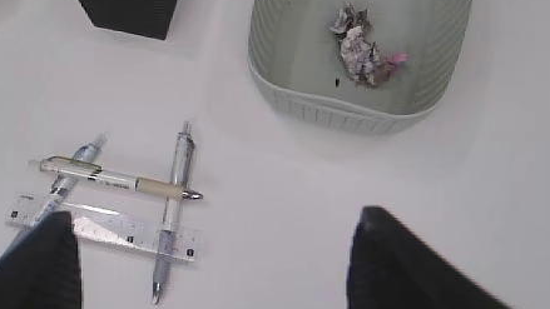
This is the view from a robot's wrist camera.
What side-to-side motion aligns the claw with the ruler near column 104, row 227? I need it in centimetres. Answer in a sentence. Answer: I need to move sideways to line up with the ruler near column 104, row 227, and the move is 8.2cm to the left.
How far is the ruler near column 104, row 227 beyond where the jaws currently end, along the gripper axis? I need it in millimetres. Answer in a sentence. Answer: The approach depth from the fingertips to the ruler near column 104, row 227 is about 320mm.
